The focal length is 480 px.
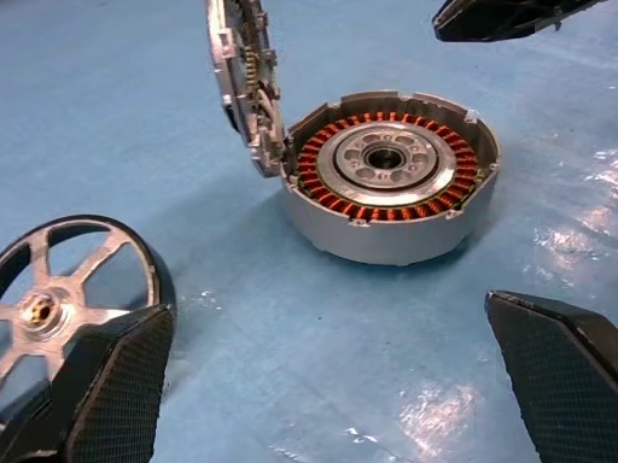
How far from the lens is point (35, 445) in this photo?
58mm

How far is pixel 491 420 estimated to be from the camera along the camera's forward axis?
16.3cm

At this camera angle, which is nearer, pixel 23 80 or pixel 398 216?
pixel 398 216

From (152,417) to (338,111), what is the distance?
0.618 ft

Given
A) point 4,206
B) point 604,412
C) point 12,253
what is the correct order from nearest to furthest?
1. point 604,412
2. point 12,253
3. point 4,206

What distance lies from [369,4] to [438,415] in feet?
1.107

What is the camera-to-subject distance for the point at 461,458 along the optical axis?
15.5 cm

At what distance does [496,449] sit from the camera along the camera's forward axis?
0.156 meters

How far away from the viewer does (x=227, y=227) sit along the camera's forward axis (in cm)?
23.2

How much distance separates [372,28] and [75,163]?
235 mm

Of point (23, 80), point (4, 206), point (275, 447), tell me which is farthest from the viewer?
point (23, 80)

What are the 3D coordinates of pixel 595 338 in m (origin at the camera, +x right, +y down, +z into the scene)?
(0.046, 0.017, 0.077)

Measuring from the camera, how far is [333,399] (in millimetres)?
170

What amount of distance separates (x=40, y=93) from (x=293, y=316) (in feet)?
0.859

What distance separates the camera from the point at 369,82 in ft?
1.024

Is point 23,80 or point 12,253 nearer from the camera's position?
point 12,253

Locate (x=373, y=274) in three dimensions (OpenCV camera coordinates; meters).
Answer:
(0.028, 0.019, 0.209)

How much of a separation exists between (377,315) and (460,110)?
10.7 cm

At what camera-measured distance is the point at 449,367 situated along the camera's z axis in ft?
0.582

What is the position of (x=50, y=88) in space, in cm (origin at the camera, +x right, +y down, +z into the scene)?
(-18.4, -10.2, 33.1)

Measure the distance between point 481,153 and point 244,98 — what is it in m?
0.123

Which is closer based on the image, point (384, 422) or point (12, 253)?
point (384, 422)

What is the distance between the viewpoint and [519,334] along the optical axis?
9.3cm
